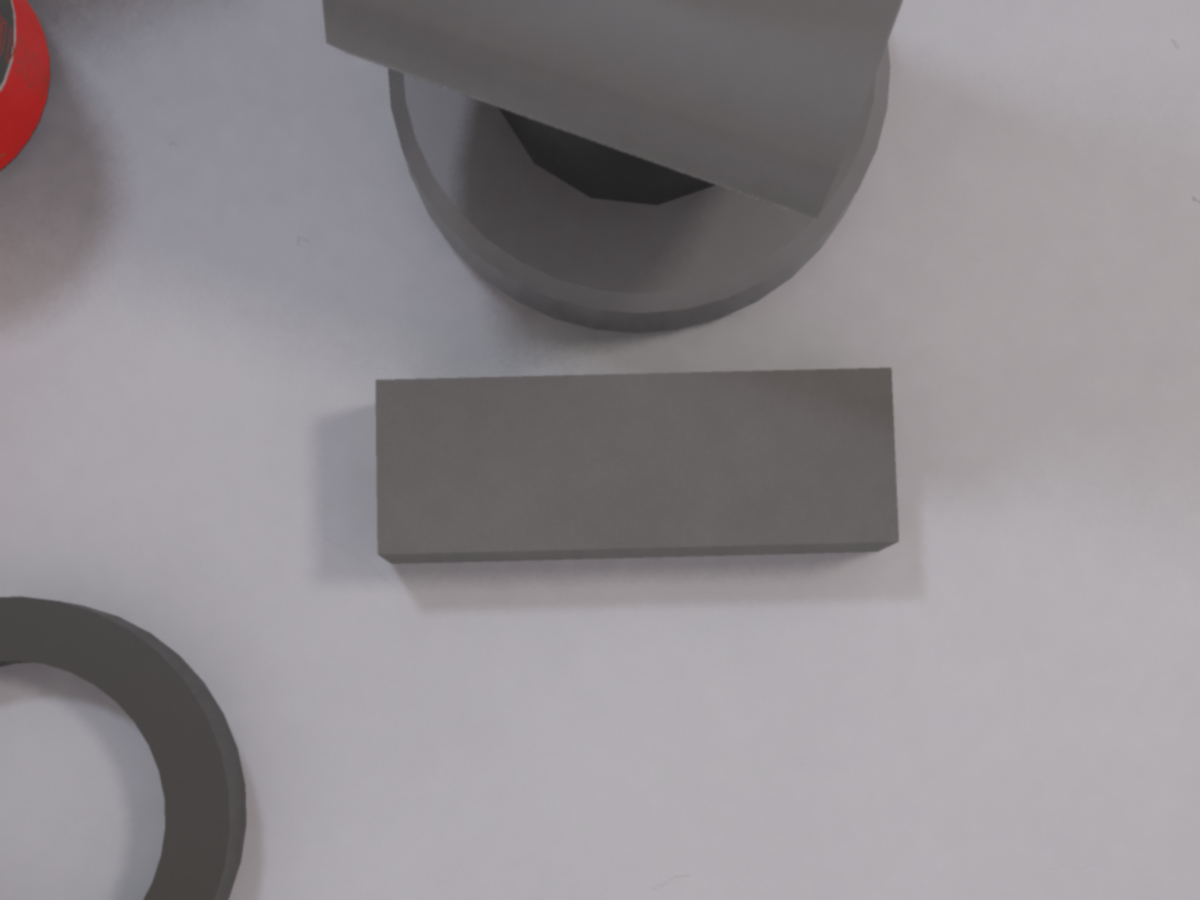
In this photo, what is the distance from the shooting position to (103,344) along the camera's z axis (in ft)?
1.691

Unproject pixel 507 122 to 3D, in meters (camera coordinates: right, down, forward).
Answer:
(-0.022, -0.079, 0.487)

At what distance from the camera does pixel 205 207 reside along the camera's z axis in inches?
20.47

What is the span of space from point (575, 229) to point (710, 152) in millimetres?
108

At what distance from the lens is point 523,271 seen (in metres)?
0.484

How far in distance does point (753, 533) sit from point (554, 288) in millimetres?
76

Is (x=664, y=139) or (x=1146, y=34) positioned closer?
(x=664, y=139)

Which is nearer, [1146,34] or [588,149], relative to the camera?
[588,149]

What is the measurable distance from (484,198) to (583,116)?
104 mm

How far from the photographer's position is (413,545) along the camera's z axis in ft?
1.560

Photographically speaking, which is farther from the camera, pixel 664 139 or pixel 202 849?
pixel 202 849

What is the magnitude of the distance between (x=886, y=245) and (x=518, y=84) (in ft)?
0.544

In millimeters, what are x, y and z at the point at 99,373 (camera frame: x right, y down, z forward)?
(-128, -20, 514)

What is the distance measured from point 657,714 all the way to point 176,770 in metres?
0.119

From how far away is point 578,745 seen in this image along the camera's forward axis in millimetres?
504

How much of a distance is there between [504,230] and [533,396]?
0.134ft

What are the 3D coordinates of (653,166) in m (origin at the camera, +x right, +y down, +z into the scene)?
(0.012, -0.063, 0.450)

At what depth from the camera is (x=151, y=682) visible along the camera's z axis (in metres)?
0.481

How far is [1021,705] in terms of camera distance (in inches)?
19.92

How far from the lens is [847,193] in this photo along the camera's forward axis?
488mm

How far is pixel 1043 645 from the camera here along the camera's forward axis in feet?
1.667

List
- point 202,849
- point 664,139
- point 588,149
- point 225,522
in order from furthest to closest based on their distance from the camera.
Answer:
point 225,522, point 202,849, point 588,149, point 664,139

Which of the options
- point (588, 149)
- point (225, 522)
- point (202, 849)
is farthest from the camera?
point (225, 522)
